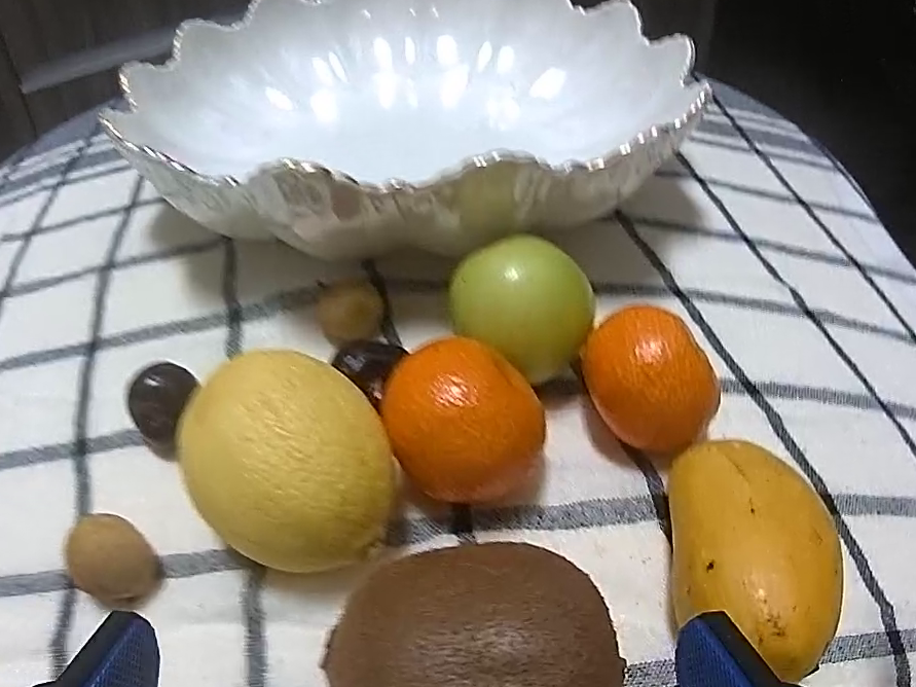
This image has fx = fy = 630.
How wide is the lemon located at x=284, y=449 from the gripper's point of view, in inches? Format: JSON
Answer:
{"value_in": 2.0}
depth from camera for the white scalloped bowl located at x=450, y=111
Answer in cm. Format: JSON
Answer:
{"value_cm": 33.0}
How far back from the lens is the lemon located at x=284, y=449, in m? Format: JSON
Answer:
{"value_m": 0.142}
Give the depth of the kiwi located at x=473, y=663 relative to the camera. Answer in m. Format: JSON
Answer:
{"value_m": 0.109}
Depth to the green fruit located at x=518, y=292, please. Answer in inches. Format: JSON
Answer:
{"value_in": 7.3}
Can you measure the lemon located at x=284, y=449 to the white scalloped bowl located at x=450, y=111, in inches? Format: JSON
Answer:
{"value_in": 10.7}
